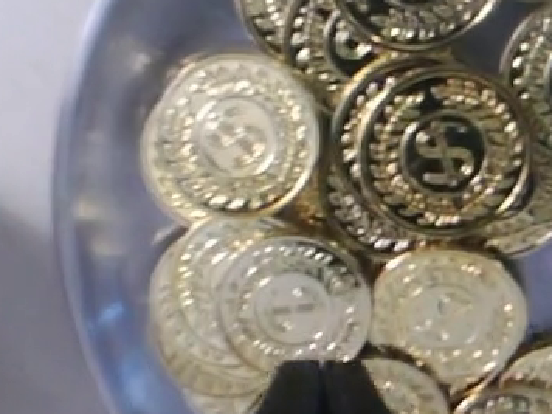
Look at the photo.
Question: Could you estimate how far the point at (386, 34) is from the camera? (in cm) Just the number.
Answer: 14.2

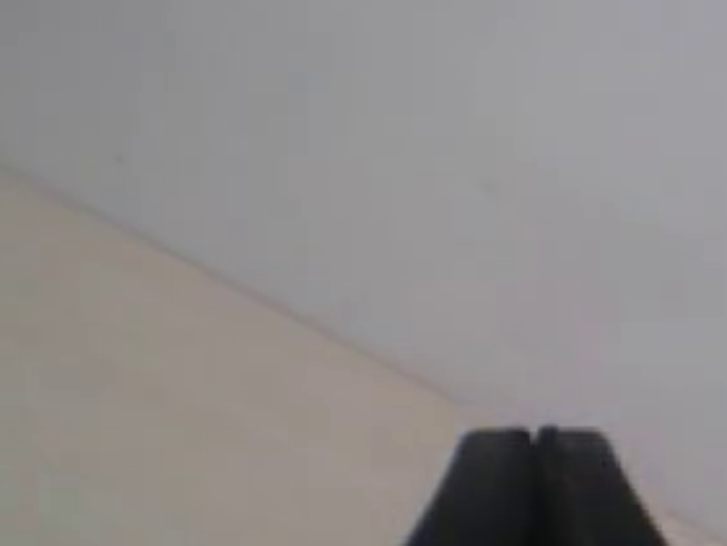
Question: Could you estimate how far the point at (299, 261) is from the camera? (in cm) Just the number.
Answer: 68.5

